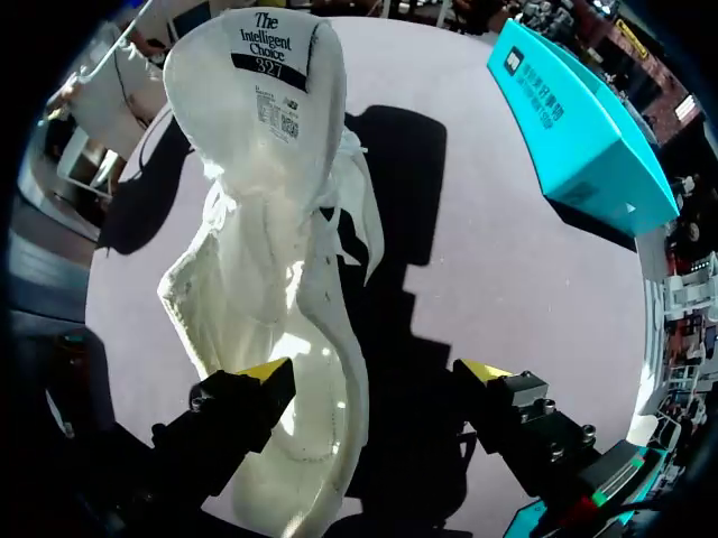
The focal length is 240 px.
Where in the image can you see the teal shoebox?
(583, 124)

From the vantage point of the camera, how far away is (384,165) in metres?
0.215

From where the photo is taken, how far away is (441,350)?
18.1 cm

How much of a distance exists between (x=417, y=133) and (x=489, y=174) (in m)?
0.093

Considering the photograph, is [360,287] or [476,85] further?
[476,85]

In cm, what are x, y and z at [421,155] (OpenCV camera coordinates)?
(4.9, -12.6, 22.2)

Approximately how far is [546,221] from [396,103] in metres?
0.234

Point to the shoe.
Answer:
(275, 281)

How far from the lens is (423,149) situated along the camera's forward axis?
0.735ft

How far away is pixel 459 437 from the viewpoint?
16.5 centimetres

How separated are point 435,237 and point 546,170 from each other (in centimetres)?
18.7

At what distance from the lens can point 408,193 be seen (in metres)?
0.210

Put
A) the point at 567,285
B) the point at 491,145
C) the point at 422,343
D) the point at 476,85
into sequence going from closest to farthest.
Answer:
the point at 422,343 → the point at 567,285 → the point at 491,145 → the point at 476,85

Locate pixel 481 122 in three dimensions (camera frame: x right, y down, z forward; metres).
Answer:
(0.145, -0.207, 0.247)

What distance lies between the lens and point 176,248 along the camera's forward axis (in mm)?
178

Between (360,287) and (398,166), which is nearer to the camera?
(360,287)

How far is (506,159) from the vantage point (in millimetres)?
235

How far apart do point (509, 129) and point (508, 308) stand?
259 millimetres

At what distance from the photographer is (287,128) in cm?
7.5
